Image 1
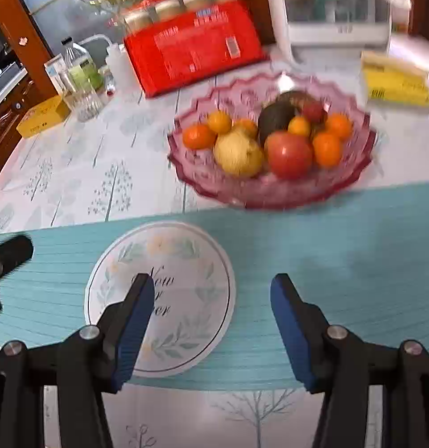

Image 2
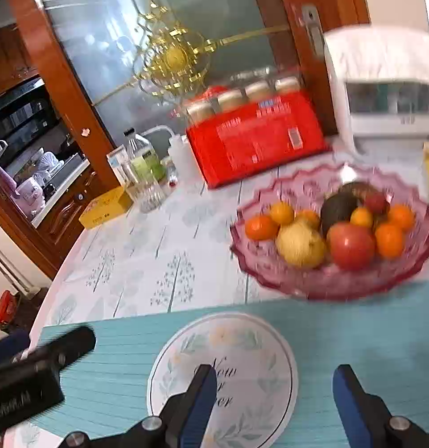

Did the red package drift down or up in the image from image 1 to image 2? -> down
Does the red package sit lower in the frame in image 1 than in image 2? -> no
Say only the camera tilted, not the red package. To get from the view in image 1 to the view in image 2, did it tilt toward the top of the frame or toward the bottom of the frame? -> toward the top of the frame
